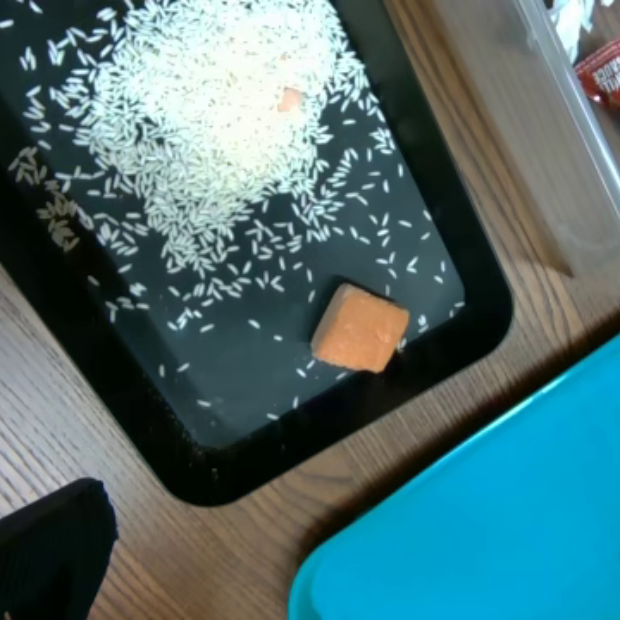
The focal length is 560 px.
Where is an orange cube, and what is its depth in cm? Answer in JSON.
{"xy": [364, 324], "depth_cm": 27.3}
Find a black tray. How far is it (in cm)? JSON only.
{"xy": [226, 421], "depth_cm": 29.3}
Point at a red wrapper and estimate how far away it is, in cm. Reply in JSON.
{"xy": [608, 71], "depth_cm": 27.8}
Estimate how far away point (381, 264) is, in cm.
29.2
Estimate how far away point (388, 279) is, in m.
0.295
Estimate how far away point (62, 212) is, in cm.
25.5
